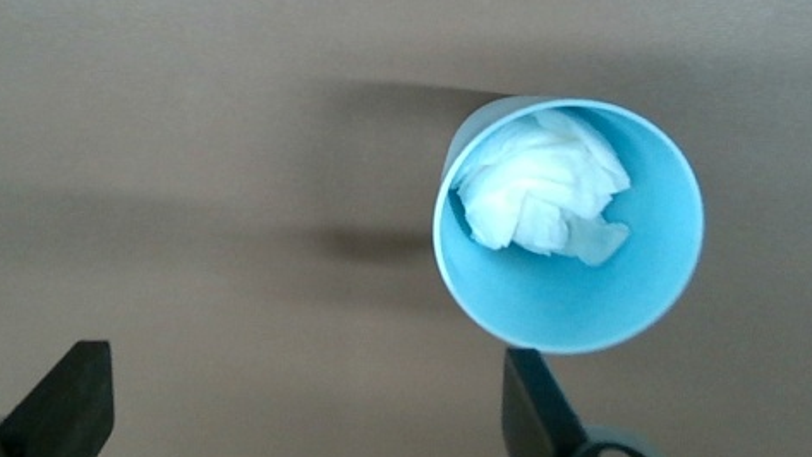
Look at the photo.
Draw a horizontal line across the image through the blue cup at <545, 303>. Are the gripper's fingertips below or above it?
The gripper's fingertips appear below the blue cup at <545, 303> in the image.
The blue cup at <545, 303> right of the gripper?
yes
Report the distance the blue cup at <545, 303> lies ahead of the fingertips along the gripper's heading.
Close to 0.059 m.
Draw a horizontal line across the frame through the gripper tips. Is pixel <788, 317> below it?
No.
